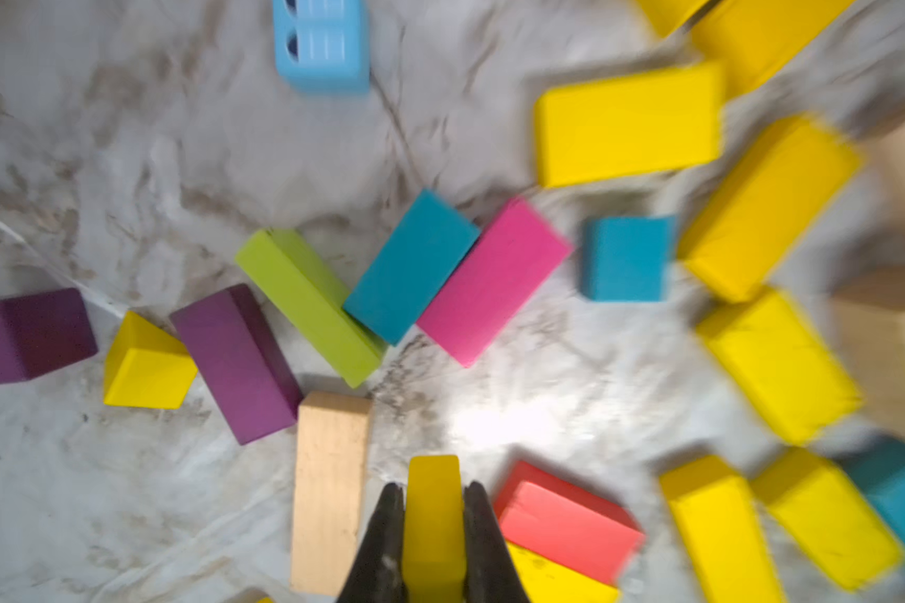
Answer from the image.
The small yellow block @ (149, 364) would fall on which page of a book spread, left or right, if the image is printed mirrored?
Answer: Right.
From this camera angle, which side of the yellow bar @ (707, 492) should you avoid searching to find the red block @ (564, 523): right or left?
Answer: Right.
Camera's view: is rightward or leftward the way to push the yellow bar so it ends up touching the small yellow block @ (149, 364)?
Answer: Leftward.
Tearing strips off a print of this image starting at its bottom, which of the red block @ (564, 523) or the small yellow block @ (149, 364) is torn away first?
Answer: The red block.
